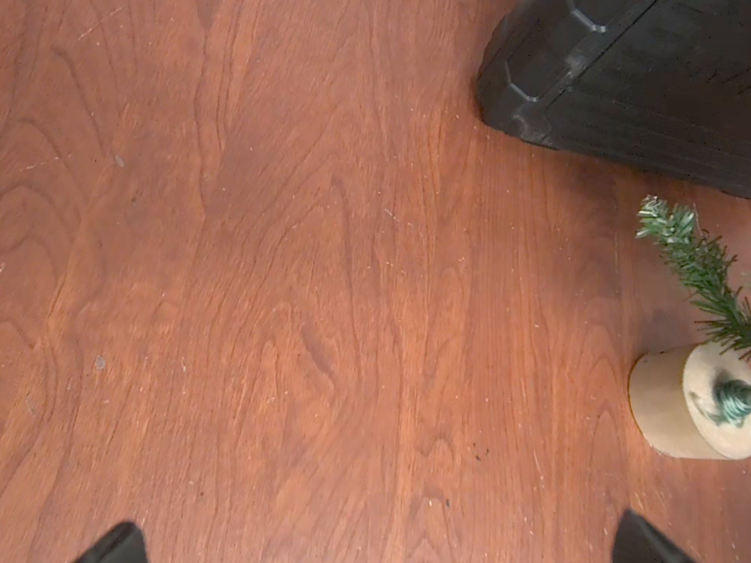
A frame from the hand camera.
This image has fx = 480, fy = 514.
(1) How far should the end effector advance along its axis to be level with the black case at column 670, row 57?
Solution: around 253 millimetres
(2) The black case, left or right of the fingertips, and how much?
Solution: 177 millimetres to the right
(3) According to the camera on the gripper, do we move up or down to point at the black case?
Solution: up
